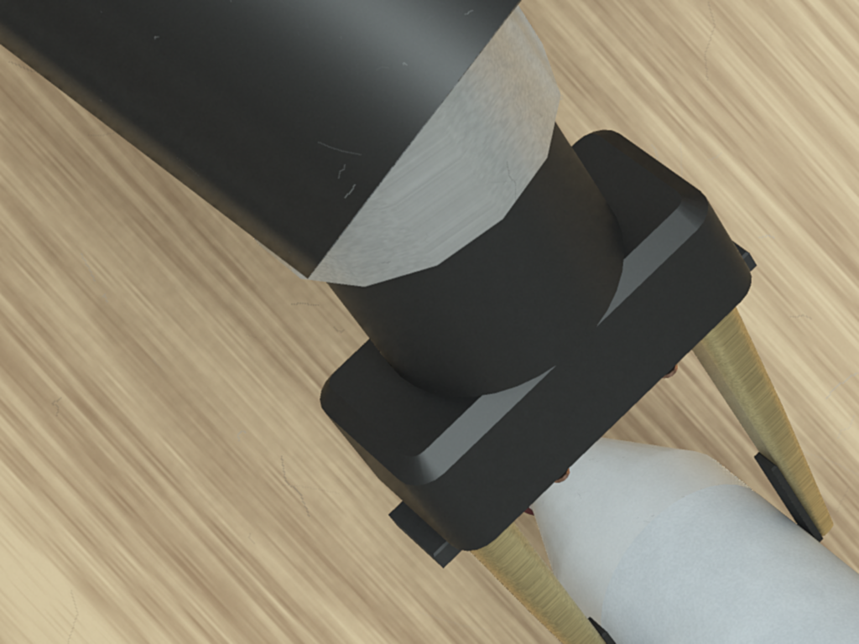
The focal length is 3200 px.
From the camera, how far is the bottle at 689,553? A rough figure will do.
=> I'd estimate 786 mm.
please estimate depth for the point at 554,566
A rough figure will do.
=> Somewhere near 823 mm.
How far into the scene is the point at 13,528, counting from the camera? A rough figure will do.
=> It's about 973 mm away.
